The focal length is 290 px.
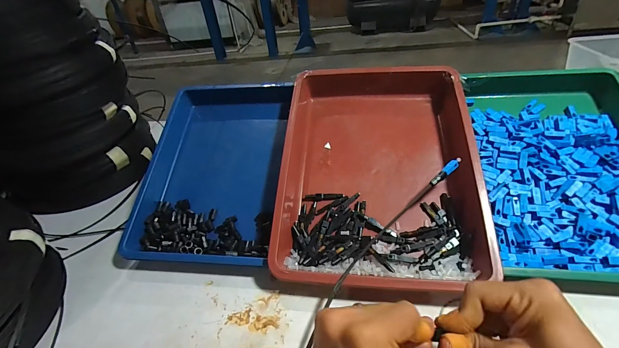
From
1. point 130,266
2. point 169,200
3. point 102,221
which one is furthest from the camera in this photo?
point 102,221

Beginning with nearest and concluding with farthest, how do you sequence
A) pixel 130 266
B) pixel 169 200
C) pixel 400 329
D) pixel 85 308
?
pixel 400 329 → pixel 85 308 → pixel 130 266 → pixel 169 200

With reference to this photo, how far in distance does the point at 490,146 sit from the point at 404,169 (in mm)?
128

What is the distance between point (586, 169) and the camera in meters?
0.387

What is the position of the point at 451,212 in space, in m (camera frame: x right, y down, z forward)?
(0.192, 0.051, 0.389)

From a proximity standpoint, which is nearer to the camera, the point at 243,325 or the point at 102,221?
the point at 243,325

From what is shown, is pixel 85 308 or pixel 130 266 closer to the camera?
pixel 85 308

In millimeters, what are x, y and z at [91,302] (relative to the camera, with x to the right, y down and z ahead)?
(-289, 170, 383)

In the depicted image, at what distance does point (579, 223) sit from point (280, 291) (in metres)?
0.379

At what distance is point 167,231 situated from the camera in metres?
0.431

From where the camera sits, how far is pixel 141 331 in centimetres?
34.0

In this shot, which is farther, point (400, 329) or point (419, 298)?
point (419, 298)

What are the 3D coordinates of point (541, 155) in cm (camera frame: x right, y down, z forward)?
(32.5, -2.7, 40.5)

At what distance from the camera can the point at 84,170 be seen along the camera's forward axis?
497mm

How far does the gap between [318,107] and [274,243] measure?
267 millimetres

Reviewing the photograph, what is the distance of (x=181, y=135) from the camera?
20.43 inches

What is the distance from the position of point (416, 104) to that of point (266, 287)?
38.3 cm

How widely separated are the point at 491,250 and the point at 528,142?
194mm

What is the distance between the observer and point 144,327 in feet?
1.121

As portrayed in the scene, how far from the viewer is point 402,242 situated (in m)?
0.386

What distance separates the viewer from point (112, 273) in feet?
1.359

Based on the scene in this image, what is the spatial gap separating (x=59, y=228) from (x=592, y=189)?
2.572ft

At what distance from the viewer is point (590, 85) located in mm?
459
